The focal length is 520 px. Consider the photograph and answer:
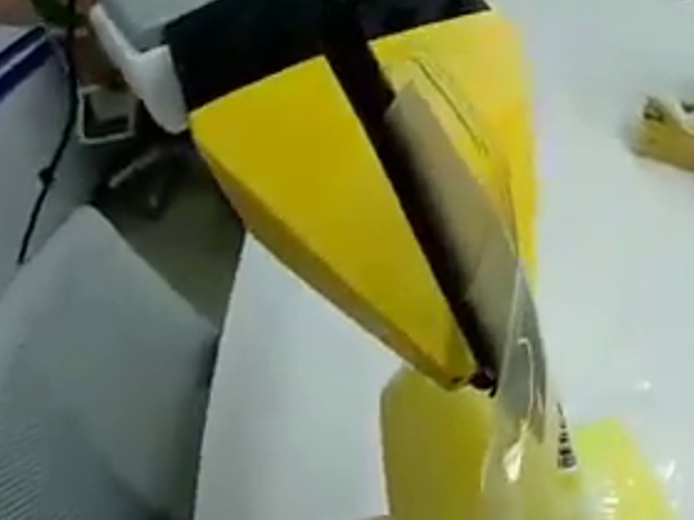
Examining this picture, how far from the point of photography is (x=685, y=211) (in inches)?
18.82

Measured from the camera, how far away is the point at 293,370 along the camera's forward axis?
0.408 meters

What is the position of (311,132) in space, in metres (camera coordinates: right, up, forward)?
(-0.005, 0.016, 0.066)

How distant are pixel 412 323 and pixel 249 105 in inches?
1.40

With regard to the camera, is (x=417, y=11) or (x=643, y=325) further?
(x=643, y=325)

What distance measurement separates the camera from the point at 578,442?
0.916 ft

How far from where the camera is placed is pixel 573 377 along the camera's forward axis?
358mm

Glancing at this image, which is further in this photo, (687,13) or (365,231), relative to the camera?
(687,13)

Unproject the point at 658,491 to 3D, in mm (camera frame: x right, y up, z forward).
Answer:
(174, -137, 242)

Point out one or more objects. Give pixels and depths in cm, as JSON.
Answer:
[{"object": "yellow packet", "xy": [687, 147], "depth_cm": 51.3}]

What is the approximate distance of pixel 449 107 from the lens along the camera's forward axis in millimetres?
63

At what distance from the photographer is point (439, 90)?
0.064 metres

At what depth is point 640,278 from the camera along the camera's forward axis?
418mm

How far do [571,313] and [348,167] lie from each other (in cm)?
38.9

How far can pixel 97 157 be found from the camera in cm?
221.3

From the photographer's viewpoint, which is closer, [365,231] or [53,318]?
[365,231]

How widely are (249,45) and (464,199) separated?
3.9cm
